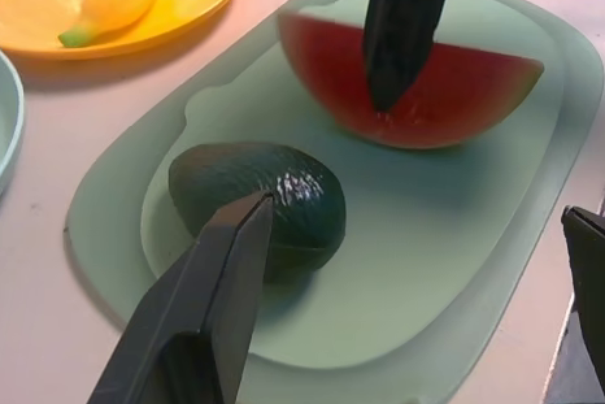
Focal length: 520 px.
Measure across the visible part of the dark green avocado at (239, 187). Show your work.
Real size: about 8.1 cm
Edges: (183, 152), (337, 249)
Apparent size = sqrt((337 - 183)^2 + (249 - 152)^2) = 182 px
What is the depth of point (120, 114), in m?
0.299
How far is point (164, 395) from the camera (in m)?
0.077
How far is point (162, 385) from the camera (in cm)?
7.6
